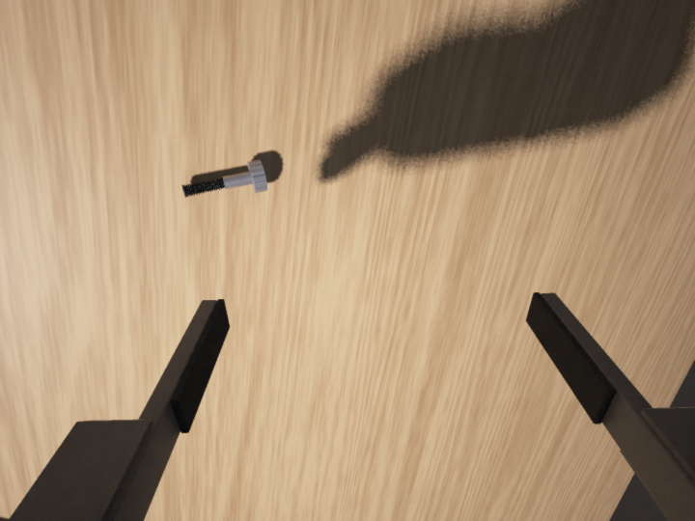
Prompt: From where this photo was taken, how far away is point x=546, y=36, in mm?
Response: 210 mm.

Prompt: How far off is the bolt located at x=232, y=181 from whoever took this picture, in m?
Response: 0.17 m.

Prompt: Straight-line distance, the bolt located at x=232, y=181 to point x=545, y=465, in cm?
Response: 41 cm.

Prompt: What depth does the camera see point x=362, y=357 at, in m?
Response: 0.25 m.

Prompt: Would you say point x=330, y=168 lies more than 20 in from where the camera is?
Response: No.

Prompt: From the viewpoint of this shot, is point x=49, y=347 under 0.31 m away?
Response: Yes.

